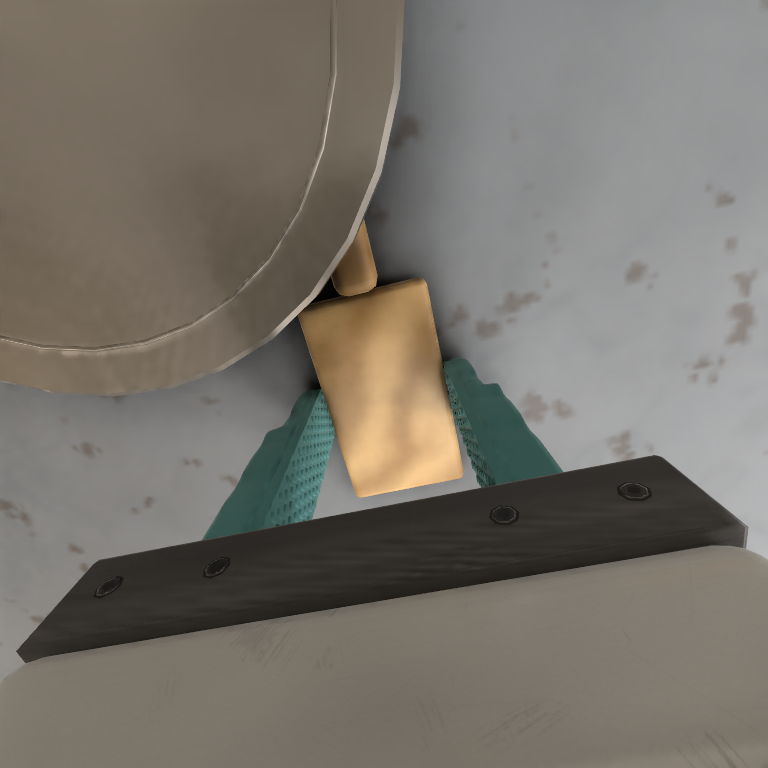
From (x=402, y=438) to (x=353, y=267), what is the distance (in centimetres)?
8.1

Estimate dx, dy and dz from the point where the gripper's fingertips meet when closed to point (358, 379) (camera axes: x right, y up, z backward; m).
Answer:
(-0.013, 0.009, 0.008)

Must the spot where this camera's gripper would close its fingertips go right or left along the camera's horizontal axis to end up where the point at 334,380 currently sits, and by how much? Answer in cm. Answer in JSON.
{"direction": "left", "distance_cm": 2.4}

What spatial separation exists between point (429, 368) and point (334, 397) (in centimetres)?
4.5

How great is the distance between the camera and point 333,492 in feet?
0.688

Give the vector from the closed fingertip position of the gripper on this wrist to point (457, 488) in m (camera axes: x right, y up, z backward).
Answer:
(0.037, -0.048, -0.023)

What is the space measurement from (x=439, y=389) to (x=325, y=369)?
52 mm

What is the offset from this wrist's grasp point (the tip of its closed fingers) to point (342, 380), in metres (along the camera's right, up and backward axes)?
(-0.020, 0.008, 0.008)

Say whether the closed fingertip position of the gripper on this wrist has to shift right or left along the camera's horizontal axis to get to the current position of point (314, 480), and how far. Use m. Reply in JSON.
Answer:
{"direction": "left", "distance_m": 0.026}

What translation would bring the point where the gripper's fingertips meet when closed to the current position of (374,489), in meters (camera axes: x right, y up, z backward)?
(-0.006, -0.046, -0.014)

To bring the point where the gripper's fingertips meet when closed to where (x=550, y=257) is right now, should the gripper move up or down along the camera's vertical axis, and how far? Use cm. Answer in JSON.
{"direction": "up", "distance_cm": 5.9}

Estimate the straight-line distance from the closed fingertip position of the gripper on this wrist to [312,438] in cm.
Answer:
4.7

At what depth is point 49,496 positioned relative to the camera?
212mm

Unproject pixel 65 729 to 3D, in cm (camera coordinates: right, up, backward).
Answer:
(-3.8, -4.2, -4.8)

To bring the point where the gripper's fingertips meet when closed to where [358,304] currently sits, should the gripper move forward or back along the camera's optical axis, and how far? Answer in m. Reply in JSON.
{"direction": "back", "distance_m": 0.021}

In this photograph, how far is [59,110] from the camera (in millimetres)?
122

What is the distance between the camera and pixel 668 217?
0.523 ft

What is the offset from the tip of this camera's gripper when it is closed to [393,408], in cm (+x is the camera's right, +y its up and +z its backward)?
(0.3, -0.5, 0.3)

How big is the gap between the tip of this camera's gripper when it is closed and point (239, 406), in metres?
0.071

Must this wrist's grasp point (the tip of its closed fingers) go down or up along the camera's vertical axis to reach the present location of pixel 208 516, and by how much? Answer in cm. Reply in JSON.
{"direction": "down", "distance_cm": 6.5}
